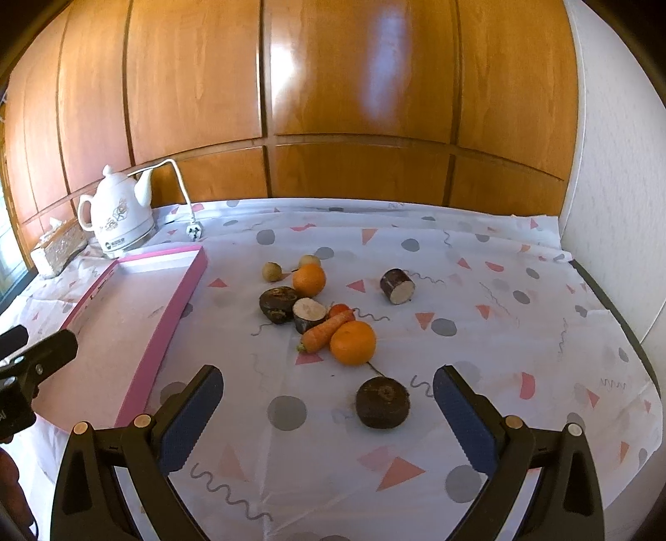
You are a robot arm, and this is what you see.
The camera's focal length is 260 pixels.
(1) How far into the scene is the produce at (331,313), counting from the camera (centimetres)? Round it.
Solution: Approximately 25 centimetres.
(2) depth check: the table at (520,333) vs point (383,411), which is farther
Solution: It's the table at (520,333).
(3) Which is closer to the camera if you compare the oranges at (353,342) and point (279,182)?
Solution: That's the oranges at (353,342).
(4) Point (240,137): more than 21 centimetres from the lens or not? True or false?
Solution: True.
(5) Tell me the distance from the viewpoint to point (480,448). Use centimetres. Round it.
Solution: Somewhere near 6 centimetres.
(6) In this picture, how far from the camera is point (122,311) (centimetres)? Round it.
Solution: 26 centimetres or so.
